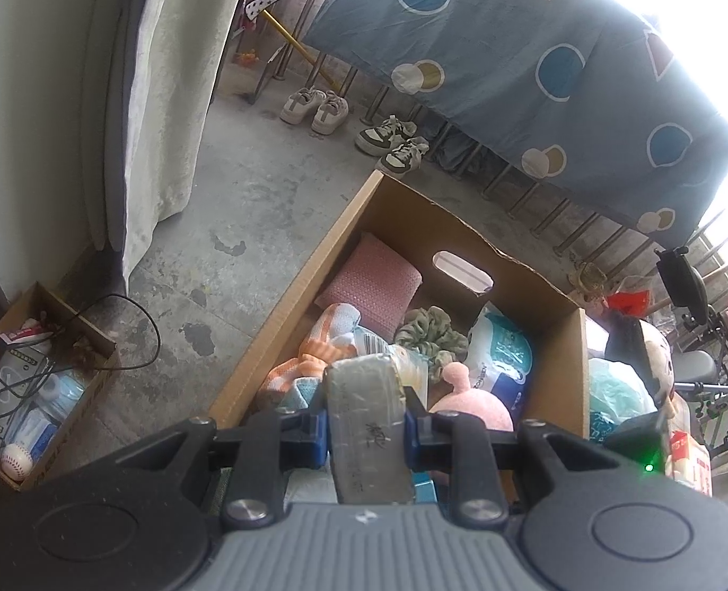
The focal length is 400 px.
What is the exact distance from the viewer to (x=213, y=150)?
43.23 inches

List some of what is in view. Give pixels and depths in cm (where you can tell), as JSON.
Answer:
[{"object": "baseball", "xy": [17, 461]}, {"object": "green scrunchie", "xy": [430, 331], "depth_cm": 42.1}, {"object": "concrete floor", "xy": [255, 195], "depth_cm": 106.6}, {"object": "grey foil-wrapped block", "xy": [369, 418], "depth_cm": 11.4}, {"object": "pink cushion", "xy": [375, 280], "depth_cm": 41.9}, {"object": "cardboard box", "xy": [312, 280], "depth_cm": 28.5}]

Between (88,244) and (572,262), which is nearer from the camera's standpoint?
(88,244)

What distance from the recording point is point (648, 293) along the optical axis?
48.74 inches

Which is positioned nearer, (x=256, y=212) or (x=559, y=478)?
(x=559, y=478)

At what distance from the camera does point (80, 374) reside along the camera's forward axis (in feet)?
1.834

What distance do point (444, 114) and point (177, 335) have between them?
1234 mm

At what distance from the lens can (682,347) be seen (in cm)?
128.4

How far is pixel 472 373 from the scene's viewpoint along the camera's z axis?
0.393 m

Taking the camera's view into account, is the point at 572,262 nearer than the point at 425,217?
No

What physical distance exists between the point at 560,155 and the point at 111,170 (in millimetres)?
1478

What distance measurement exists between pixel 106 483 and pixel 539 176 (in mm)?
1655

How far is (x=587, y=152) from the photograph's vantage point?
129.1cm

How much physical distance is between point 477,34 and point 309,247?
0.992m

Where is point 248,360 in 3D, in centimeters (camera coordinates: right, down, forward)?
(-6.8, 3.8, 22.4)

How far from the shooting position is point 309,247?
104.6cm

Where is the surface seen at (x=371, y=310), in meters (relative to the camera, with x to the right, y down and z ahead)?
(0.008, 0.016, 0.401)

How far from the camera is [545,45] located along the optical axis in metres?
1.101
